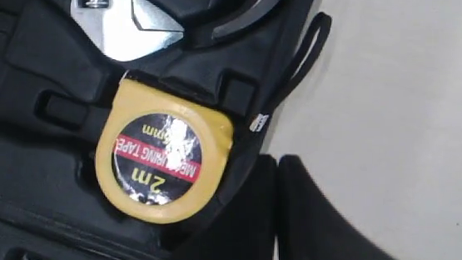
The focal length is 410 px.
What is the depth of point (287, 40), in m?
0.194
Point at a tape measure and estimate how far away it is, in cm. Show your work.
Position in the image: (164, 147)
Endpoints: (137, 218), (182, 99)
Span in the image = sqrt((182 - 137)^2 + (218 - 99)^2) = 127 px
True span: about 5.6 cm
Distance from the camera = focal length * true span / span in the image = 410 * 5.6 / 127 = 18.1 cm
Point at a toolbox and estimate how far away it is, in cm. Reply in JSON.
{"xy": [153, 16], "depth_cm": 19.2}
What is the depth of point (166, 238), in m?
0.189
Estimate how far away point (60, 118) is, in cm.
20.7
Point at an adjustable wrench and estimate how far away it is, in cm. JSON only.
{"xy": [124, 24], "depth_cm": 19.0}
